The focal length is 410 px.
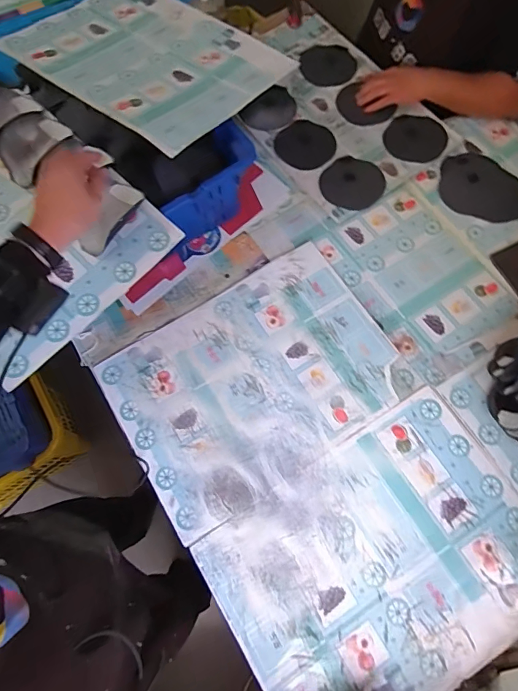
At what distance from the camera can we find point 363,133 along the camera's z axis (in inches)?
40.94

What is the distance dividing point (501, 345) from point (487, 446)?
20.8cm

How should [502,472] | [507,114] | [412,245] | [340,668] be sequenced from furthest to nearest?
[507,114] > [412,245] > [502,472] > [340,668]

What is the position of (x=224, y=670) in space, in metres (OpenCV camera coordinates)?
(-0.116, 1.109, 1.408)

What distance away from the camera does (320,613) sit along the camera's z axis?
688 mm

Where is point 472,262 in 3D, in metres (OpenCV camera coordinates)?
(0.467, -0.180, 0.901)

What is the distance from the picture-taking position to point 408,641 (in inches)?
26.51

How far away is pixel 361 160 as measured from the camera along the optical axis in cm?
99.3

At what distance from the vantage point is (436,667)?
659 millimetres

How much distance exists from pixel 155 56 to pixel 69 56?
18.1 cm

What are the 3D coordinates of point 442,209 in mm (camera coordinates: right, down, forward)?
(425, -314, 955)

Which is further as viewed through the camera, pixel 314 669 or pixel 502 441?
pixel 502 441

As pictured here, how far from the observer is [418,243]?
0.927 m

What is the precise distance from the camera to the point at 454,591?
69.0cm

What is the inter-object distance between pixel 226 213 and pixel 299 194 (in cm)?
18.5

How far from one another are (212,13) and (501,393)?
1.087 meters

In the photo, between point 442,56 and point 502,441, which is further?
point 442,56

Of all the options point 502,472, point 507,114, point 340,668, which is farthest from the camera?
point 507,114

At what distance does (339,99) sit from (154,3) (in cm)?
49.5

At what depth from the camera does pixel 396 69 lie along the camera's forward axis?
1036 mm

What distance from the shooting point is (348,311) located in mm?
859

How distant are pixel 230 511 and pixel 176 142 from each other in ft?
2.242

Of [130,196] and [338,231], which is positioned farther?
[338,231]
